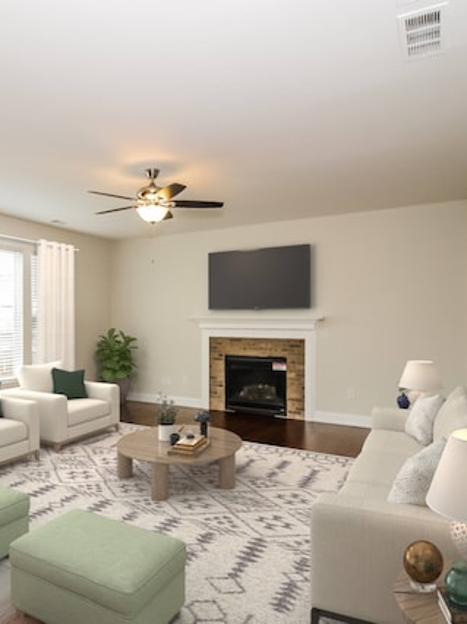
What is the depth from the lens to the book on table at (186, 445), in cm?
383.8
